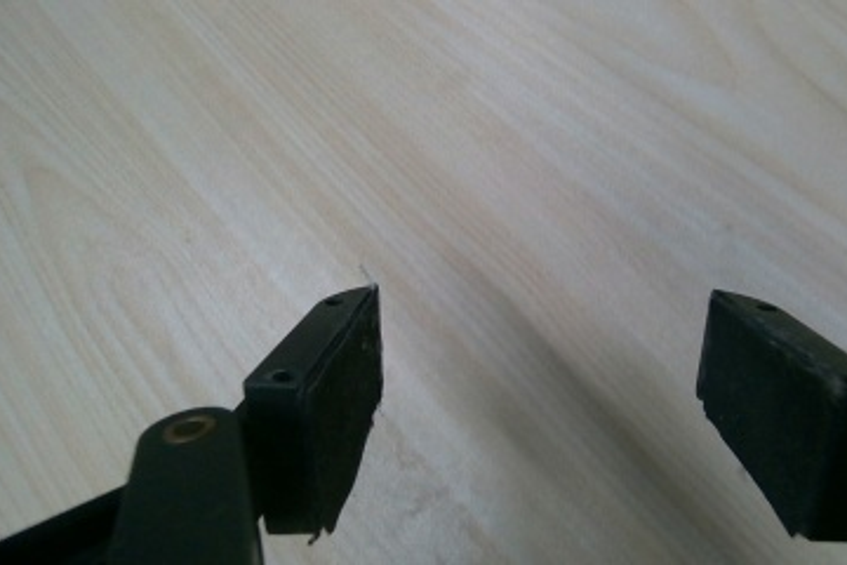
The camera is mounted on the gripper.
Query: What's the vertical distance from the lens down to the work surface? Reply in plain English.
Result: The camera is at 13.8 cm.
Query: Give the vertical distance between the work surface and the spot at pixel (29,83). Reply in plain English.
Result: Its height is 0.0 cm.
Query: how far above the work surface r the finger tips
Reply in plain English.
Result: The tips are 2.6 cm up.
